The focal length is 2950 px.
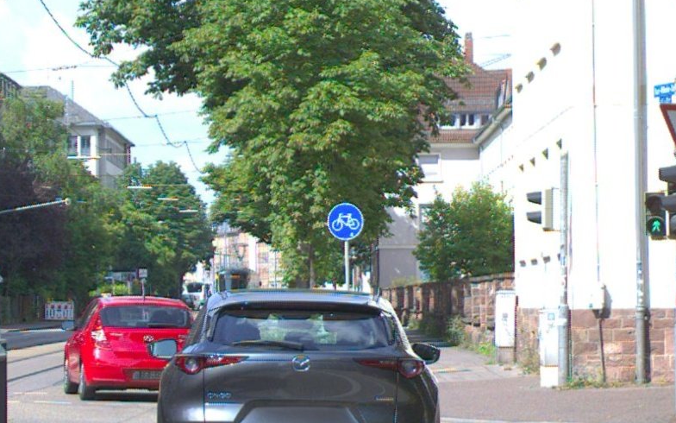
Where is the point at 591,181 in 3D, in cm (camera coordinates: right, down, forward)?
(353, -41, 4112)

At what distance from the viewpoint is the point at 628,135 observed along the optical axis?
134ft

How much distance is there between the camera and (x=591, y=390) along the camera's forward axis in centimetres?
4029

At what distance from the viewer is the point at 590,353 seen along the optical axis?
4103cm

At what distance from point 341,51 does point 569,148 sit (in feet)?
77.8

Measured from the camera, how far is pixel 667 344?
4048 cm

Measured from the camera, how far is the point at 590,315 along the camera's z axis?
41.0m

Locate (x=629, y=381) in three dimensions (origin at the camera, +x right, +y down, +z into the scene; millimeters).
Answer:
(4010, 2325, 40553)

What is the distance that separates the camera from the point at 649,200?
1603 inches

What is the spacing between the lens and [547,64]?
51.7 metres

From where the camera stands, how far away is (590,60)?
42201 millimetres

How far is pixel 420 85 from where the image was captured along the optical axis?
229 feet

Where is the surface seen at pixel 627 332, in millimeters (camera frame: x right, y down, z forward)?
(3993, 1652, 40659)
